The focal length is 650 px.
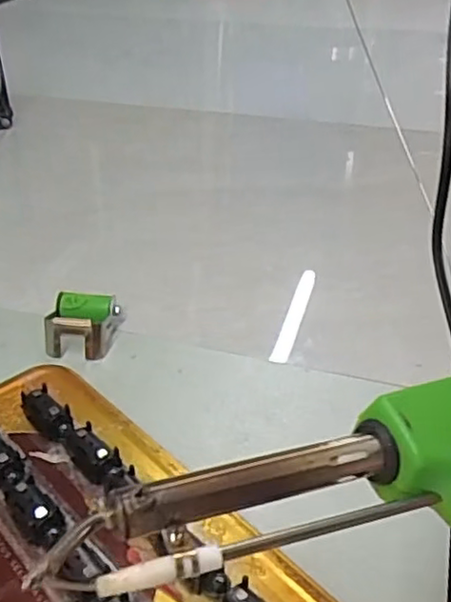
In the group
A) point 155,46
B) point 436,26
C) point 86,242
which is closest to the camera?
point 86,242

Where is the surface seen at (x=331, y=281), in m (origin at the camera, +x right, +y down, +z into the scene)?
(0.074, -0.013, 0.463)

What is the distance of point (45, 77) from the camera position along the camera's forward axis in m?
1.180

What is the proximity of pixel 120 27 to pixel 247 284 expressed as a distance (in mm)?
842

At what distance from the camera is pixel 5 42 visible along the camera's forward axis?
45.37 inches

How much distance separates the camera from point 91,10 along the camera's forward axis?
1185 millimetres

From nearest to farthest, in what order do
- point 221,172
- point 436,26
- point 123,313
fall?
point 123,313
point 221,172
point 436,26

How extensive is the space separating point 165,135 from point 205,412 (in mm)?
415

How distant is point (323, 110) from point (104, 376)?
3.372ft

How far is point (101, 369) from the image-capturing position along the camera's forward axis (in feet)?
1.246

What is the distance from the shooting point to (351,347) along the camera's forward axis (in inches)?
15.86

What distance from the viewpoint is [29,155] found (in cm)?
66.8

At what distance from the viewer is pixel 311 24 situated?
3.629 ft

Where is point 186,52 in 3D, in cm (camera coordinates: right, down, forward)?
(-6.8, -42.7, 116.0)

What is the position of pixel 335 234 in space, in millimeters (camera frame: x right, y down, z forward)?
(86, -51, 524)

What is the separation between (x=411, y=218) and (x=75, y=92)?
854 millimetres

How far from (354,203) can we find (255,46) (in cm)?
68.4

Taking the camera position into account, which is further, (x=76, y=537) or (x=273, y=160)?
(x=273, y=160)

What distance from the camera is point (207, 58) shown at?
1.170 m

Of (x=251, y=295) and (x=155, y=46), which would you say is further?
(x=155, y=46)

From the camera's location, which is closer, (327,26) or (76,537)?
(76,537)

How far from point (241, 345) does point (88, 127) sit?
0.417 meters

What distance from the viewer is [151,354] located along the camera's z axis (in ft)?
1.290
